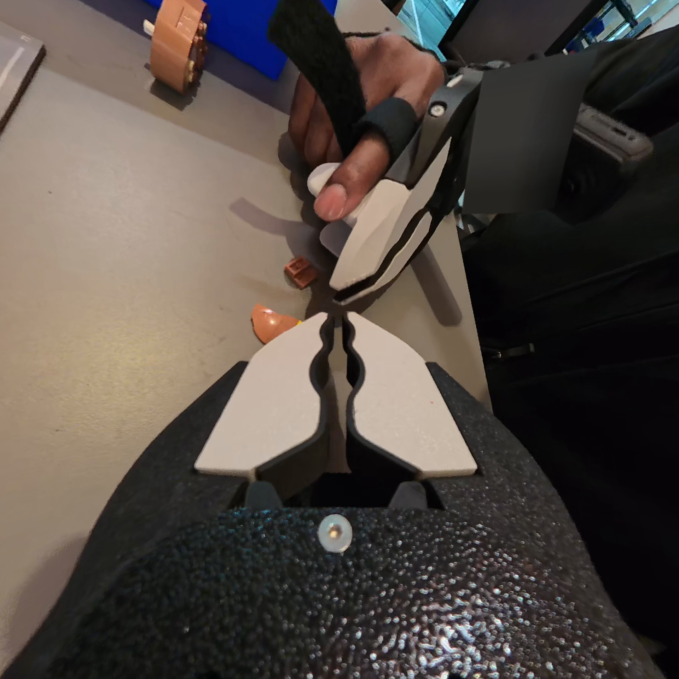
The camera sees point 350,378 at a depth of 105 millimeters.
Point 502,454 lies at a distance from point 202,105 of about 241 millimeters.
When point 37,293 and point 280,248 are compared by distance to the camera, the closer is point 37,293.
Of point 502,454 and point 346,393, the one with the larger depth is point 346,393.
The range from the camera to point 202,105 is 178 millimeters.
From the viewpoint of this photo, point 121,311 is 120 millimeters away.
